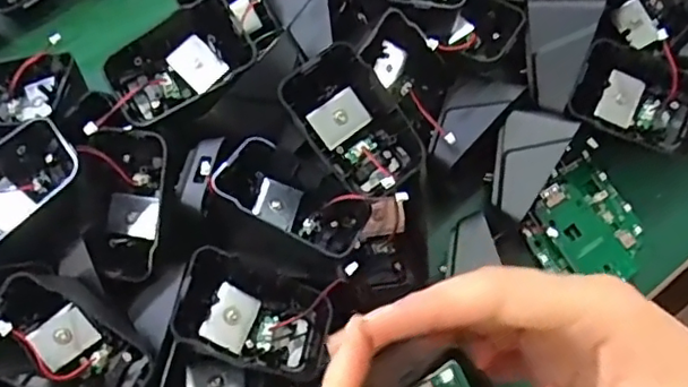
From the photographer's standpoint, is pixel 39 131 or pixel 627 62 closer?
pixel 39 131

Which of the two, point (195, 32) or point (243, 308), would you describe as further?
point (195, 32)

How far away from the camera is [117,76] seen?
317mm

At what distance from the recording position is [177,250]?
0.31m

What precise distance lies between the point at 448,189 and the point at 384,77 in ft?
0.23

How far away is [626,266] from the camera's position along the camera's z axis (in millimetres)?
346

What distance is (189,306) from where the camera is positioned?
27.7 centimetres

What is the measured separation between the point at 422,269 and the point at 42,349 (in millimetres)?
182

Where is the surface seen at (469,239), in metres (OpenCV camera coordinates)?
(0.062, 0.023, 0.318)

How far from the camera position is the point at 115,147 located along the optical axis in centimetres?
31.7

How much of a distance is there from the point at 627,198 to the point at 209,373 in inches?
9.68

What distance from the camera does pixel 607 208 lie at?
0.36m

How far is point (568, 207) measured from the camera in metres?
0.35

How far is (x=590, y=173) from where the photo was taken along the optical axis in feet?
1.21

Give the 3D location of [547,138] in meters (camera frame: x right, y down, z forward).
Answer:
(0.105, -0.028, 0.334)

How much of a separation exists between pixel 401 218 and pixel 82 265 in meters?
0.16

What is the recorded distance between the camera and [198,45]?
327 mm

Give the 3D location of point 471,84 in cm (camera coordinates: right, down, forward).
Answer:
(6.9, -5.9, 34.9)

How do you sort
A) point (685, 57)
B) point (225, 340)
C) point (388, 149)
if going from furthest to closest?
1. point (685, 57)
2. point (388, 149)
3. point (225, 340)

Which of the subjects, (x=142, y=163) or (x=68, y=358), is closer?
(x=68, y=358)

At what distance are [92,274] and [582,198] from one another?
25.6cm

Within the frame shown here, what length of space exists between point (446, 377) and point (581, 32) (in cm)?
21.2

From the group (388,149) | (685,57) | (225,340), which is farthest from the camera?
(685,57)
